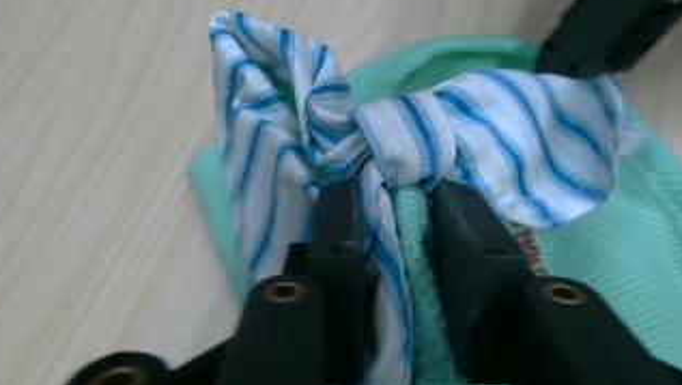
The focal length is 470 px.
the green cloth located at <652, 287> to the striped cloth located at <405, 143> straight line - 9.9cm
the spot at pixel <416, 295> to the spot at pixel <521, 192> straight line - 4.6cm
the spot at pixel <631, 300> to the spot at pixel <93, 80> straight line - 23.7cm
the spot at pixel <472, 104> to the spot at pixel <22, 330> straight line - 18.5cm
